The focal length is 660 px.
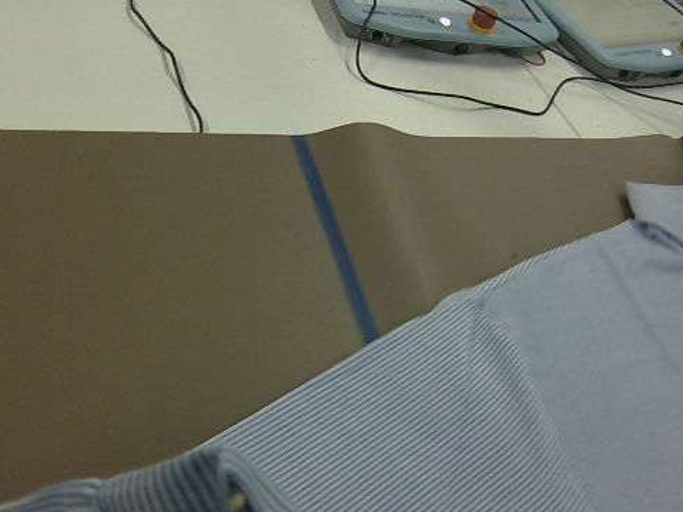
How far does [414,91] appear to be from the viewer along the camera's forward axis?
733mm

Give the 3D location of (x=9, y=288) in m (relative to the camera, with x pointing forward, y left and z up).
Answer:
(0.318, 0.160, -0.016)

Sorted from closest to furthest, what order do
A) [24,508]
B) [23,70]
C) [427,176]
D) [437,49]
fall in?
[24,508]
[427,176]
[23,70]
[437,49]

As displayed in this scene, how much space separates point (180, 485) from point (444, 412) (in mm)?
169

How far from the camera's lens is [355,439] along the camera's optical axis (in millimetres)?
313

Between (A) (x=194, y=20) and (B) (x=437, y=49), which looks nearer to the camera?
(A) (x=194, y=20)

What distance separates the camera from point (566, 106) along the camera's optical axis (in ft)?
2.625

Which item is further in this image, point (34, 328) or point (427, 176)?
point (427, 176)

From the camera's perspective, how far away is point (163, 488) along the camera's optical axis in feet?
0.678

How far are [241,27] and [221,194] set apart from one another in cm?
38.8

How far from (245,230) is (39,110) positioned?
0.938 feet

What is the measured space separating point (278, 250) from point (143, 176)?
9.2 cm

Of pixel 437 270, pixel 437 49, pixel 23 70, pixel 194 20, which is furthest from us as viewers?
pixel 437 49

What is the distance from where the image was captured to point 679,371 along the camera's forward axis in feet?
1.323

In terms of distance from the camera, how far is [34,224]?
347 millimetres

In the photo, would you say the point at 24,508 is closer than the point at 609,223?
Yes

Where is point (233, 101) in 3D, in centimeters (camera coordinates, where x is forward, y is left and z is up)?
(63.8, 10.3, 14.7)

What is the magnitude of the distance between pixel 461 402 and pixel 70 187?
243 mm

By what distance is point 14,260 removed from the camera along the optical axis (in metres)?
0.329

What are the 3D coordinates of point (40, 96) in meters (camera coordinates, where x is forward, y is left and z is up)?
(0.571, 0.257, 0.136)

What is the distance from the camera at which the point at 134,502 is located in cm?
21.1

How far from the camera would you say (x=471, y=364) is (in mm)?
361

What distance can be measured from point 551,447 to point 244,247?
197mm
